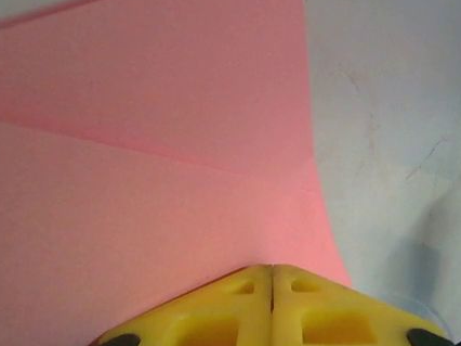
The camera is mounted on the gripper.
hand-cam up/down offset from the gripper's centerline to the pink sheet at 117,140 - 0.044 meters up
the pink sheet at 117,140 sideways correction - 0.023 meters left
